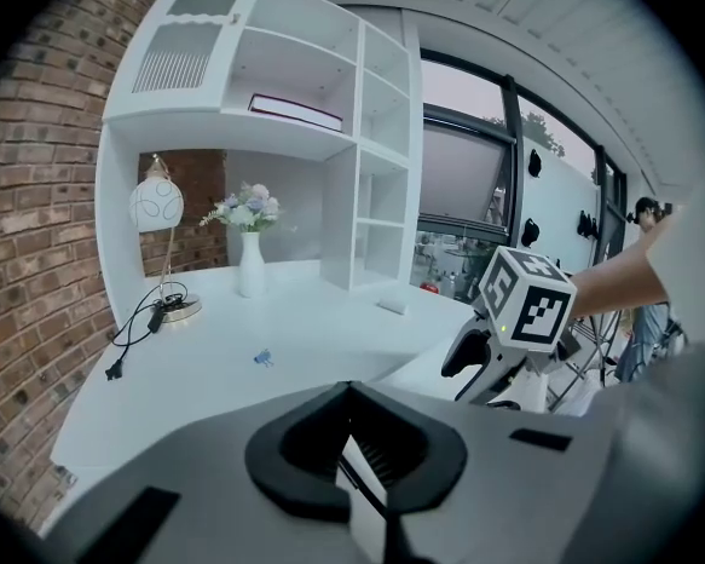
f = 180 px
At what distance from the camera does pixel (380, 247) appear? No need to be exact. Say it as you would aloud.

eight hundred sixty-eight millimetres

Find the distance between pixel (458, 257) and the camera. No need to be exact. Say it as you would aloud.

one thousand three hundred ninety-six millimetres

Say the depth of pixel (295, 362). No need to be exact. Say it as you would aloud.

two hundred eighty-two millimetres

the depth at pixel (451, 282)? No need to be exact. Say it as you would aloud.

one thousand four hundred eight millimetres

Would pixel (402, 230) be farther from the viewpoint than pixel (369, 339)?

yep

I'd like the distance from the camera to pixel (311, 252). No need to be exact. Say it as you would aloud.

one thousand twenty-two millimetres

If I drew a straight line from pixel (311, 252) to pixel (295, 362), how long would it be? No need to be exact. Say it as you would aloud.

eight hundred thirteen millimetres

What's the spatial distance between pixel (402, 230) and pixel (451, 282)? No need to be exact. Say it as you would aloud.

nine hundred fifteen millimetres

